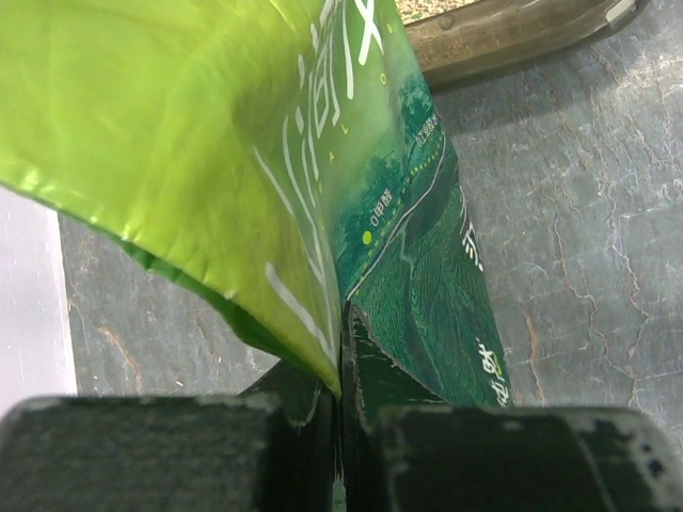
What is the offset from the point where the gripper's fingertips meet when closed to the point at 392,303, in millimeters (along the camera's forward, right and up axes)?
(20, 19, 2)

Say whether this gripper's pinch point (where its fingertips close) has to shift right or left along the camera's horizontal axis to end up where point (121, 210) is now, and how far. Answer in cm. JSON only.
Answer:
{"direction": "left", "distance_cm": 2.9}

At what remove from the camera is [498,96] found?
30.5 centimetres

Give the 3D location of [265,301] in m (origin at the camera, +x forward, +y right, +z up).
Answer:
(0.078, -0.013, -0.008)

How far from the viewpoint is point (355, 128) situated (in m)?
0.15

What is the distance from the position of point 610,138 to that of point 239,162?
27.2 centimetres

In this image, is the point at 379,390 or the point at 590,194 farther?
the point at 590,194

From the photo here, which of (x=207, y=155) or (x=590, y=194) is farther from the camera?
(x=590, y=194)

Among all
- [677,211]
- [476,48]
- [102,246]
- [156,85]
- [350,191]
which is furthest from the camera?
[102,246]

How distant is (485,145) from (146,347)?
0.39m

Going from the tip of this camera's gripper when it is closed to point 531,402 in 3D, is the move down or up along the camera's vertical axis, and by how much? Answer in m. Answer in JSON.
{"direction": "down", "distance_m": 0.080}

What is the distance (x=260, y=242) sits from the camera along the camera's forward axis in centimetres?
8.1

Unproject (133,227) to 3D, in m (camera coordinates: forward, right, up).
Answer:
(0.061, -0.027, 0.004)

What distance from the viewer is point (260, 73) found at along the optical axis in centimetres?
9.2

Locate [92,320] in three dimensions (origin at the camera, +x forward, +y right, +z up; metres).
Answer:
(0.534, -0.288, -0.075)

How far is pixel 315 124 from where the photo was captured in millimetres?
124

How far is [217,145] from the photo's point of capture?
0.08 meters

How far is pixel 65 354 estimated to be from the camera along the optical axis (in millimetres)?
561

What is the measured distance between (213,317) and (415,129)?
0.31 meters

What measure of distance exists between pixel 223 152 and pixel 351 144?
0.08 meters

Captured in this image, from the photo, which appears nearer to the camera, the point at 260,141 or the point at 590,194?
the point at 260,141

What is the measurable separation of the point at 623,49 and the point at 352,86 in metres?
0.21

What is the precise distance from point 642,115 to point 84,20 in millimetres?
298

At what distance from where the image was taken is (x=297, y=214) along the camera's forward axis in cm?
10.2

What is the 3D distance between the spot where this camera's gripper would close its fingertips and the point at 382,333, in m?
0.02

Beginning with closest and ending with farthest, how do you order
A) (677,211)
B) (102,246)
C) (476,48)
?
(476,48)
(677,211)
(102,246)

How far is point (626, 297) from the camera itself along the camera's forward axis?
27.8cm
